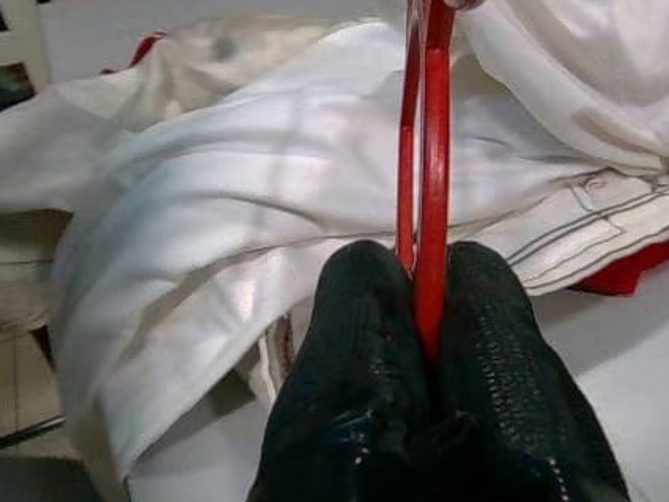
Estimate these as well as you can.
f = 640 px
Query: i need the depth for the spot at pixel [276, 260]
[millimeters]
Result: 305
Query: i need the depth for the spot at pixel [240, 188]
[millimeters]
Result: 308
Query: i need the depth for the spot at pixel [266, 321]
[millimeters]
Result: 297
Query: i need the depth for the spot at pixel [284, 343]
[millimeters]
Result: 300
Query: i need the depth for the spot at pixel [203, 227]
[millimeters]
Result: 304
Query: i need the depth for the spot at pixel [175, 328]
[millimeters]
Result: 308
